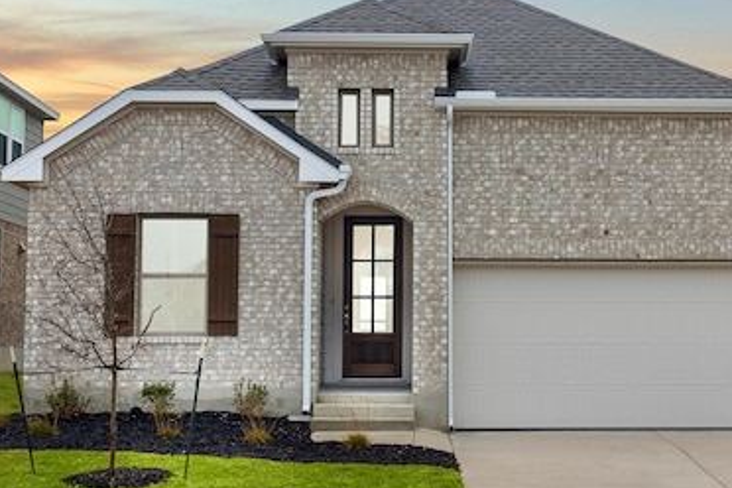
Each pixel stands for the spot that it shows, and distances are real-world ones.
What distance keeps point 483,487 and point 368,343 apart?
523cm

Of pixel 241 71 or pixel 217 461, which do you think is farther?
pixel 241 71

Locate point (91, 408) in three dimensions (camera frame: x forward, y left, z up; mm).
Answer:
(15679, 3645, -2187)

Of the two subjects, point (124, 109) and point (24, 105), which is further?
point (24, 105)

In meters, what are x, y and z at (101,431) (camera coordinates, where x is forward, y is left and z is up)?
(14.20, 3.18, -2.27)

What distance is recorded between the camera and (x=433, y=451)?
13.5 meters

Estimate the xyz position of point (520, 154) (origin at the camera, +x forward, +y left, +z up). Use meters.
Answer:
(16.23, -2.20, 1.28)

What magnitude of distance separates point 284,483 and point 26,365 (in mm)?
5789

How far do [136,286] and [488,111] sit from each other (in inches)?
214

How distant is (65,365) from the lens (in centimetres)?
1576

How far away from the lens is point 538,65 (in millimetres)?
17278

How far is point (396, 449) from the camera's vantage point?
529 inches

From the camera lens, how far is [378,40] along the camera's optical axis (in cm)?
1600

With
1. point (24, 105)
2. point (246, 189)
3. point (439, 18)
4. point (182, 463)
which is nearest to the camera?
point (182, 463)

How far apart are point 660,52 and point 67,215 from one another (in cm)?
928

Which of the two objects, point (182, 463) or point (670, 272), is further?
point (670, 272)

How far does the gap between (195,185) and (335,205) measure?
6.27 feet

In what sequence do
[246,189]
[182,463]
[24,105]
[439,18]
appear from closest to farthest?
[182,463] → [246,189] → [439,18] → [24,105]

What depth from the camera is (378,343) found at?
55.2ft

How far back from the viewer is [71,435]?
13855 mm

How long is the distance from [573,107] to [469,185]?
1.85 m

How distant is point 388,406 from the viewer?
1525cm

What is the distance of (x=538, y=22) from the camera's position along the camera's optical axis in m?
18.8
